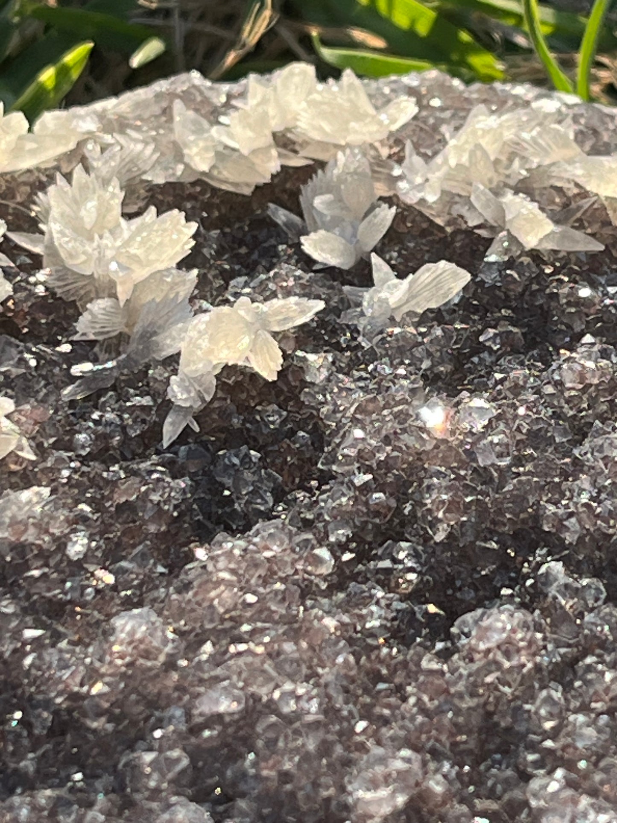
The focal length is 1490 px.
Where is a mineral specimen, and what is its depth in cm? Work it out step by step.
Position in the image: (408, 291)
Edges: (350, 295), (471, 276)
Apparent span = √((471 − 350)² + (295 − 276)²) = 122 px
Physical span ≈ 1.6 cm
Distance = focal length × physical span ÷ apparent span = 1490 × 1.6 ÷ 122 = 19.5 cm
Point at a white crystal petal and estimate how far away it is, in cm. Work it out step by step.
Position in the image: (428, 288)
Edges: (392, 307), (465, 270)
Apparent span = √((465 − 392)² + (307 − 270)²) = 82 px
Physical span ≈ 1.1 cm
Distance = focal length × physical span ÷ apparent span = 1490 × 1.1 ÷ 82 = 20.0 cm
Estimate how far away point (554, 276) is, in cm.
20.3
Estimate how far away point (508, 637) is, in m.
0.17
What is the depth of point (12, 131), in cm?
21.0
